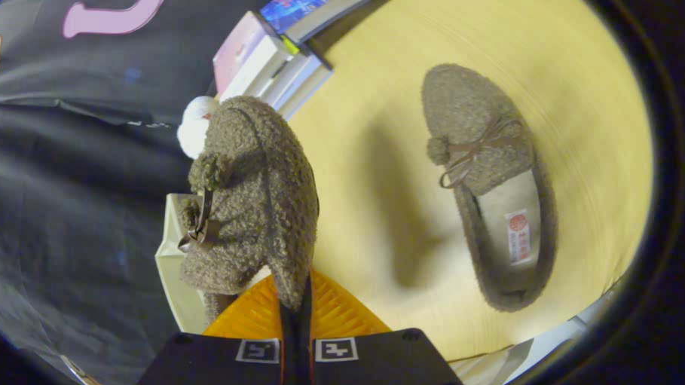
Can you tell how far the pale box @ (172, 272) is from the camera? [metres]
Maybe 0.34 m.

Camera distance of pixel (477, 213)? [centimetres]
It's roughly 17 cm from the lens.

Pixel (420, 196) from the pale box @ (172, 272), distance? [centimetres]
42 cm or so.

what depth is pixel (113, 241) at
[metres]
Its depth is about 0.46 m.

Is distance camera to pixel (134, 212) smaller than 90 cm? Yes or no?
yes

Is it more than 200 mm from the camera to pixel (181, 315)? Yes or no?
yes

